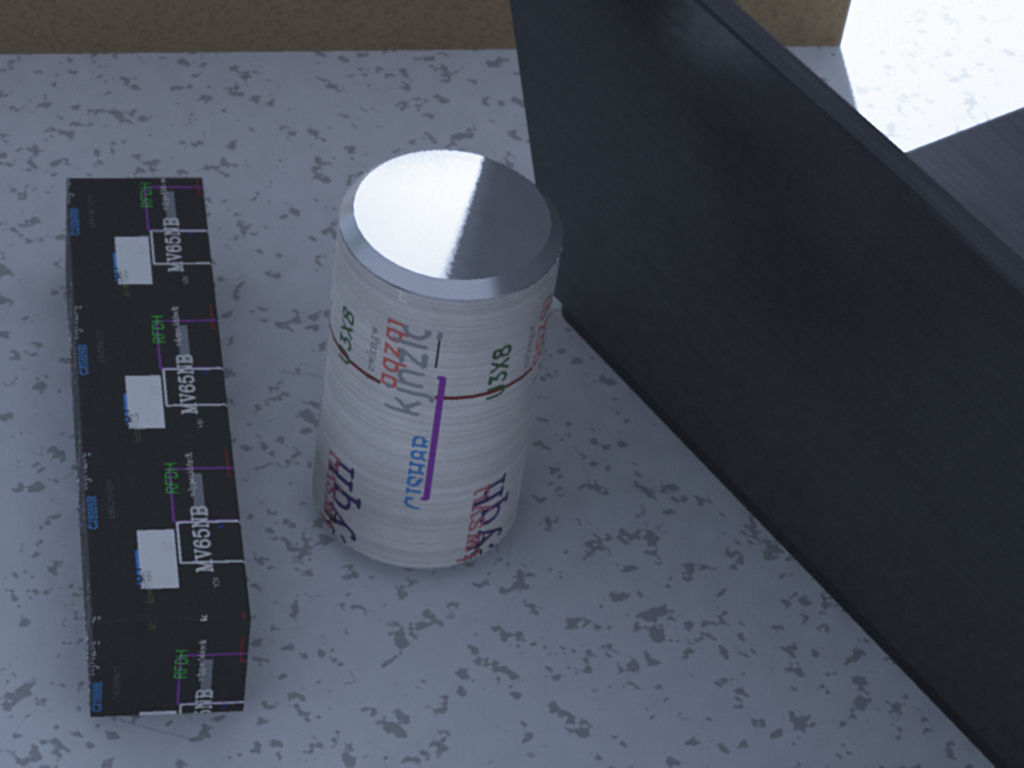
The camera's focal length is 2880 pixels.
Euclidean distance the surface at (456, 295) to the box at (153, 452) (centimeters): 11.3
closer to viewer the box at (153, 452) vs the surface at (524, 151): box at (153, 452)
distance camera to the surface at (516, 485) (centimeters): 90.1
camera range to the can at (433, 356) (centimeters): 83.6
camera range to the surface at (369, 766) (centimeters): 84.5
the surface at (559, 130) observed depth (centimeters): 90.5
